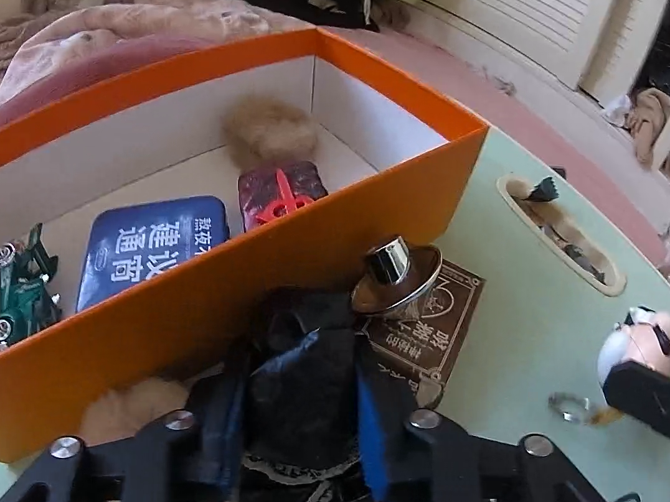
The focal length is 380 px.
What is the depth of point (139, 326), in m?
0.094
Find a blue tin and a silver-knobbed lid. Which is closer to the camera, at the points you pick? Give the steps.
Blue tin: at (156, 239), depth ≈ 14.7 cm
Silver-knobbed lid: at (399, 277), depth ≈ 12.4 cm
Compare the depths: 12.4 < 14.7
Answer: silver-knobbed lid
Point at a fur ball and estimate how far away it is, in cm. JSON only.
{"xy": [271, 124], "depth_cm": 19.2}
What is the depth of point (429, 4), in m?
0.871
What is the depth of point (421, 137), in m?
0.174
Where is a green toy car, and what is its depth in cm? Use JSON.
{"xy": [25, 289], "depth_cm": 12.9}
